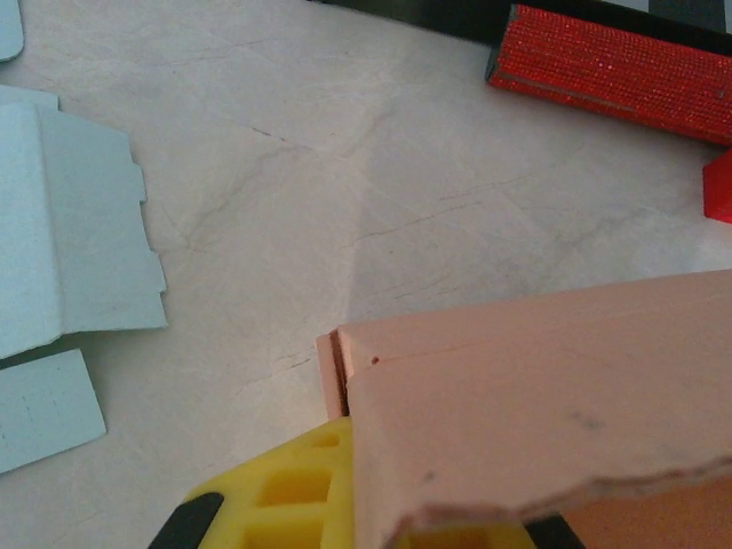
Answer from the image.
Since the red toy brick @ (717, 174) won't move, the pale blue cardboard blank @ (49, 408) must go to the right in the image to meet it.
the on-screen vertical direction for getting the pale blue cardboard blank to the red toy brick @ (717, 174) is up
